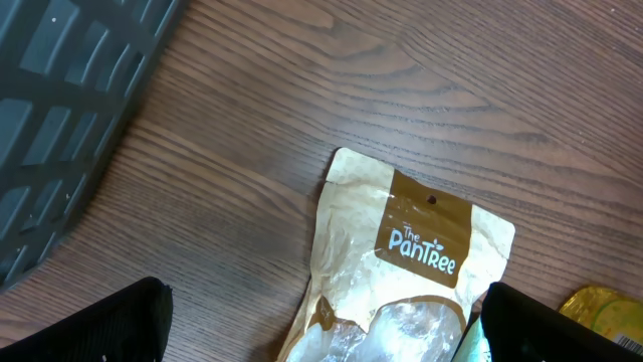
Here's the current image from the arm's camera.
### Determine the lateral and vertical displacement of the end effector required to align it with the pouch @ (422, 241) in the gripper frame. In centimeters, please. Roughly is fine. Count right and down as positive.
(7, 6)

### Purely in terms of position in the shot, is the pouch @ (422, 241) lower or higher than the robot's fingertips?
higher

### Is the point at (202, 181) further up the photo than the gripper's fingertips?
yes

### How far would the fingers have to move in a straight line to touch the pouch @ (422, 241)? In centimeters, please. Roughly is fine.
14

